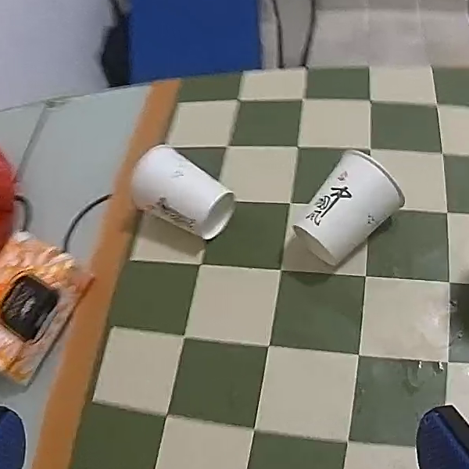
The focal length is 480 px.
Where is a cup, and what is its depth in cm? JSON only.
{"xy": [360, 195], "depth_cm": 38.0}
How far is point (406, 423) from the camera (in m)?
0.35
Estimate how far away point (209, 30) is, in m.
0.90
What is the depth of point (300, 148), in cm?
48.8
